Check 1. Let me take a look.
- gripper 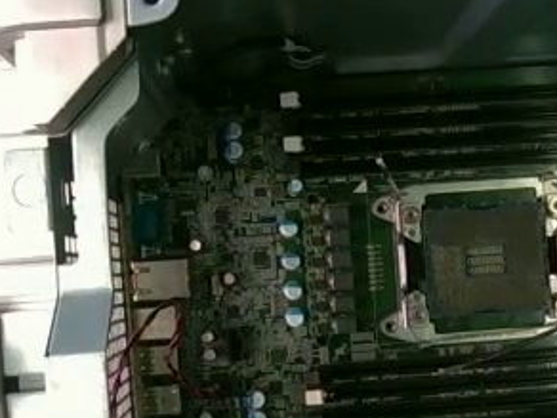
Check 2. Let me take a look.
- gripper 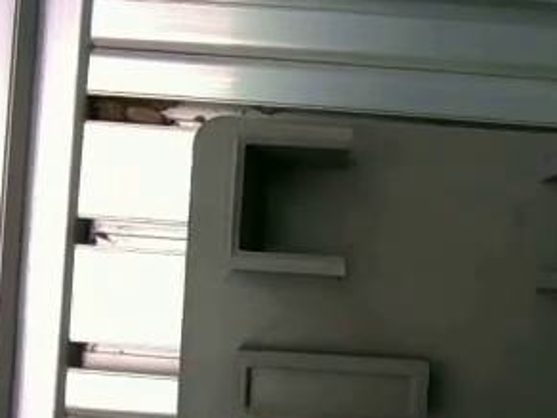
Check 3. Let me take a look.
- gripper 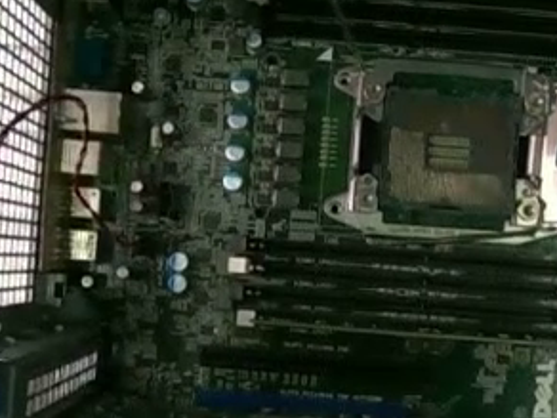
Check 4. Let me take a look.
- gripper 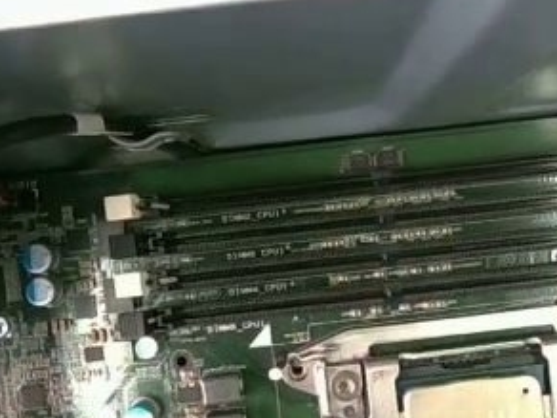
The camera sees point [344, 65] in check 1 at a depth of 0.35m.
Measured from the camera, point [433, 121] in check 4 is 0.20m away.
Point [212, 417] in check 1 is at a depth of 0.35m.
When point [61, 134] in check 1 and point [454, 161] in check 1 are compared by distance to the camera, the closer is point [61, 134] in check 1.
